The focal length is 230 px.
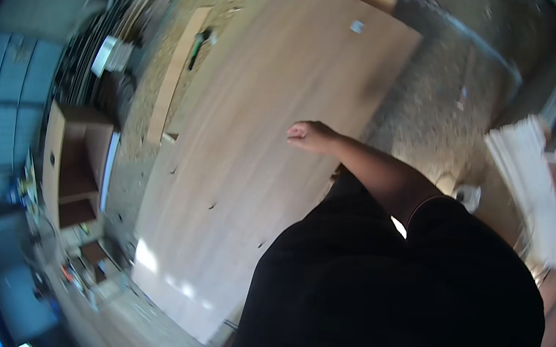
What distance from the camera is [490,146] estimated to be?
95.2 cm

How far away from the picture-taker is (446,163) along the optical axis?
3.583 ft

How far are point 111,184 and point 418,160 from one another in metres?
2.575

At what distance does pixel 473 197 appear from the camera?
903 mm

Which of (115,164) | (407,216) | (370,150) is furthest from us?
(115,164)

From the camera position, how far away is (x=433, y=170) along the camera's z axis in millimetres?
1120

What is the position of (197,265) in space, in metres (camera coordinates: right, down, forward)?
(-0.379, 0.417, 0.931)

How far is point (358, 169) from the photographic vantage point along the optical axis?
40.8 centimetres

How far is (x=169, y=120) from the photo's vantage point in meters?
1.558

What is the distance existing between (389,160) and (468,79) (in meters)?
1.328

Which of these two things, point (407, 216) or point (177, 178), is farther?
point (177, 178)

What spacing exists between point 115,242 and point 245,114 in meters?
2.078

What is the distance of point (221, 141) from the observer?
848mm

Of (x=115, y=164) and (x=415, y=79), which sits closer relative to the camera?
(x=415, y=79)

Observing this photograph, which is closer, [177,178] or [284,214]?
[284,214]

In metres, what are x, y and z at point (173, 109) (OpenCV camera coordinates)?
(-0.791, -0.478, 1.519)

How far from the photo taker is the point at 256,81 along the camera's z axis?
30.71 inches

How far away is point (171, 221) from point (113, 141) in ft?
4.491

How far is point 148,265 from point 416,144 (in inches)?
65.99

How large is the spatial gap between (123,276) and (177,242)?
63.50 inches

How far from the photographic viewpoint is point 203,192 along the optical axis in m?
0.886

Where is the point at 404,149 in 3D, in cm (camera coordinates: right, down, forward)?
(72.9, -14.1, 116.4)

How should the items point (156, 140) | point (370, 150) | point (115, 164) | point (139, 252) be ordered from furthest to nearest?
point (115, 164)
point (156, 140)
point (139, 252)
point (370, 150)
